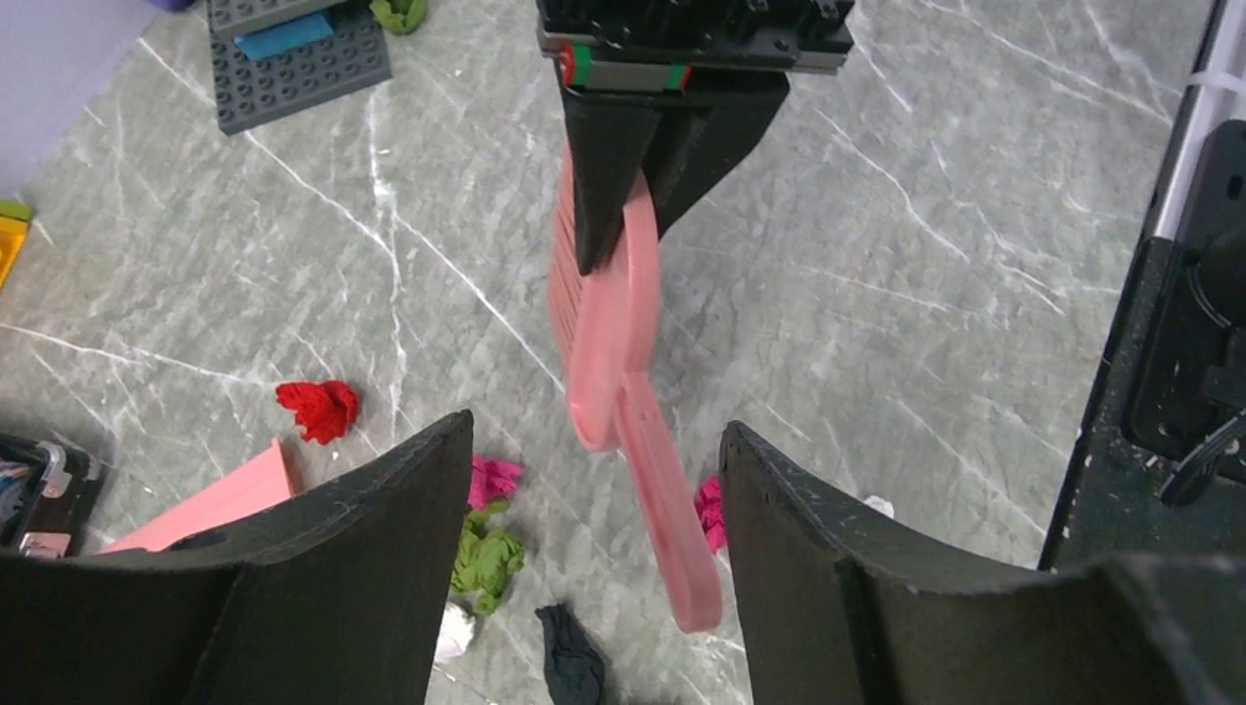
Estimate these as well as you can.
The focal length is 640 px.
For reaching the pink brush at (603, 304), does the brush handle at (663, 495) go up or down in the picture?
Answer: Up.
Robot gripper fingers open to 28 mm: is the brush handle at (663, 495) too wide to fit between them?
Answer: No.
